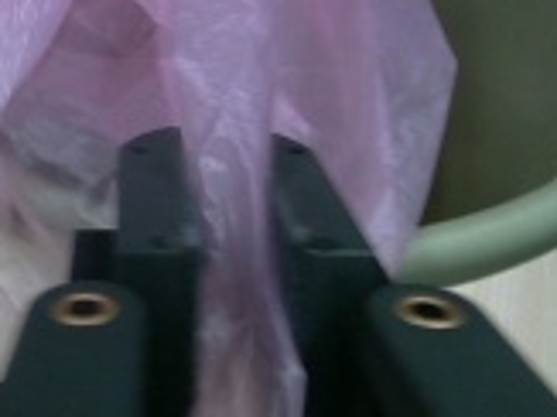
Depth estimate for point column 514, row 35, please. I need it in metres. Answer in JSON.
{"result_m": 0.244}
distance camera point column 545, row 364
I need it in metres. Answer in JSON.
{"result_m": 0.340}
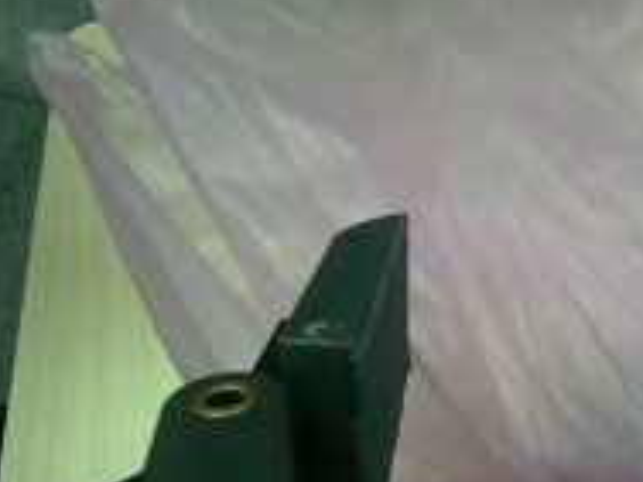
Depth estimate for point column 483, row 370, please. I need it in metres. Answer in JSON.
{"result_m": 0.325}
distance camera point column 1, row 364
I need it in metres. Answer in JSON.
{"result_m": 1.118}
